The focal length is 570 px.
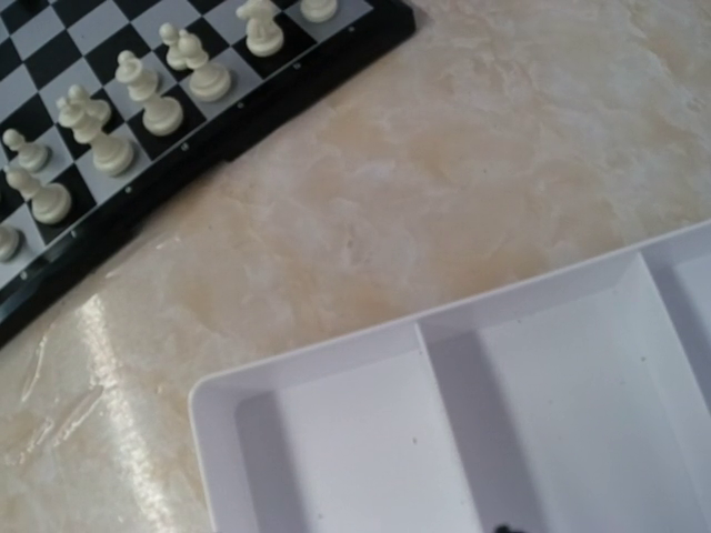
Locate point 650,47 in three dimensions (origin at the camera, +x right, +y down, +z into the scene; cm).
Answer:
(14.6, -10.7, 24.5)

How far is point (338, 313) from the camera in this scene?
225mm

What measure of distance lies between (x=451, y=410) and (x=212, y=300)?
108mm

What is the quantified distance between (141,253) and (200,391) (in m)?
0.09

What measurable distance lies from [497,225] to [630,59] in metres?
0.11

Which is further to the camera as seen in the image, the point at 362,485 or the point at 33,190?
the point at 33,190

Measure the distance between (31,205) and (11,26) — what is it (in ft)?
0.48

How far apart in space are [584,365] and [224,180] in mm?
173

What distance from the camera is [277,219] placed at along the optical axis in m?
0.24

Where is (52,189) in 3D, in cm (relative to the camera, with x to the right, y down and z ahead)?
(-13.6, -3.6, 24.0)

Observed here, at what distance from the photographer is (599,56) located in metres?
0.25

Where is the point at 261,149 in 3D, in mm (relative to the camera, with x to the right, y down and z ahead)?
(-41, -55, 259)

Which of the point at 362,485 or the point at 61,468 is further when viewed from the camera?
the point at 61,468

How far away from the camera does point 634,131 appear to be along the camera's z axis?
9.10 inches

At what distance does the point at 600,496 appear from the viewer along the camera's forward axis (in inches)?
7.23

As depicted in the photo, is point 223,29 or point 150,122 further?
point 223,29

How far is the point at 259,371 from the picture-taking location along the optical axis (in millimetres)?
196

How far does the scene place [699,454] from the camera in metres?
0.18

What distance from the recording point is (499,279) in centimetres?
21.9

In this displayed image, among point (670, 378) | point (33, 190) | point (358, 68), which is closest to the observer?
point (670, 378)

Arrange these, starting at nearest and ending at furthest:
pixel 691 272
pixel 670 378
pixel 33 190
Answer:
pixel 670 378
pixel 691 272
pixel 33 190

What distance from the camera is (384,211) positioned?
0.778 feet

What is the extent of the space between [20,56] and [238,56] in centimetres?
14.6
